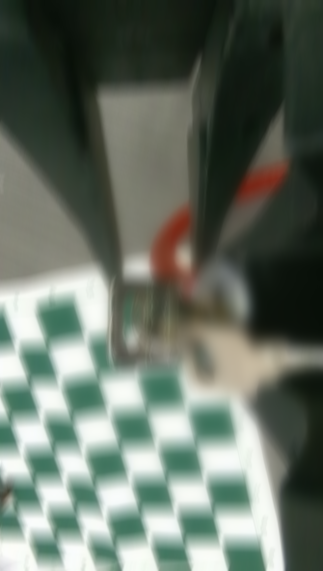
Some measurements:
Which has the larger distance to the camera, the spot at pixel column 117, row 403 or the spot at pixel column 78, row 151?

The spot at pixel column 117, row 403

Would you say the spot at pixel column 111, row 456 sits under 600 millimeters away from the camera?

Yes

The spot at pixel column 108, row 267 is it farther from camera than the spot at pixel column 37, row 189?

No

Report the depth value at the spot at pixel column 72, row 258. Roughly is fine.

About 347 millimeters

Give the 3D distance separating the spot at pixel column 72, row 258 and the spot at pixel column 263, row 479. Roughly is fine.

About 252 millimeters

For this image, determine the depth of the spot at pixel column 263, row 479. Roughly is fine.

About 358 millimeters

